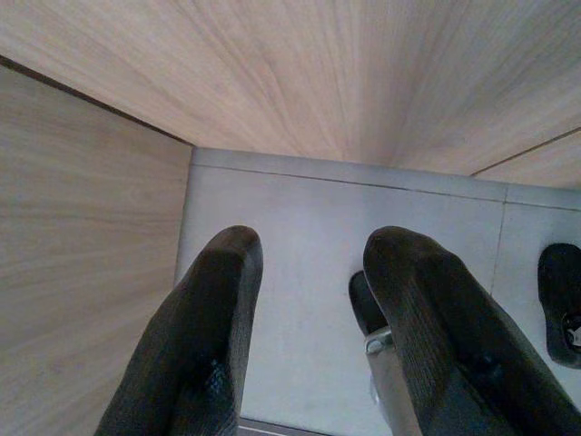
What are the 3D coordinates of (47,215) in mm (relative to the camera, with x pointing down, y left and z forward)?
(0, 270, 403)

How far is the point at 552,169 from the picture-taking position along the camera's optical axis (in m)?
0.458

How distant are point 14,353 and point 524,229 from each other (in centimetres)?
74.2

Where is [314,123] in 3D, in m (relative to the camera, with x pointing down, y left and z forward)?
(-0.097, -0.023, 0.389)

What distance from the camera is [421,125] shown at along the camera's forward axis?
0.332 metres

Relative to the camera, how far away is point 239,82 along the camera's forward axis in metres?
0.284

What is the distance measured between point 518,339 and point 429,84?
8.11 inches

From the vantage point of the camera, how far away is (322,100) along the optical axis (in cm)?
30.1

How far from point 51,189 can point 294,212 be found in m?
0.396

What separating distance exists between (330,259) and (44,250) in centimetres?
44.4

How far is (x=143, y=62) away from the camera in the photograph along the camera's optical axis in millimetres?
270

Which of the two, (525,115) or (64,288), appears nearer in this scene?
(525,115)

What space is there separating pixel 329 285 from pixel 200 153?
0.354 metres

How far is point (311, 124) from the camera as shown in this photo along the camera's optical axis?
39.1 cm

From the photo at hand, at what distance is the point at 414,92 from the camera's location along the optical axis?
0.250m

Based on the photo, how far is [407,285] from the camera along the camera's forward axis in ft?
0.248

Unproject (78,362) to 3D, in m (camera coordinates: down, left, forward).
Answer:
(0.196, 0.286, 0.486)

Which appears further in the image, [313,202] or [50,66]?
[313,202]

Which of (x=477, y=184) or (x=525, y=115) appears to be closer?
(x=525, y=115)

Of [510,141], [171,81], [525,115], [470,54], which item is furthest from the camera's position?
[510,141]

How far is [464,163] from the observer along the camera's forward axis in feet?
1.633

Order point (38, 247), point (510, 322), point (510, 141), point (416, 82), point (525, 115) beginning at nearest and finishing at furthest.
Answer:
point (510, 322)
point (416, 82)
point (525, 115)
point (510, 141)
point (38, 247)

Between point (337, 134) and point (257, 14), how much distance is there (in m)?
0.251
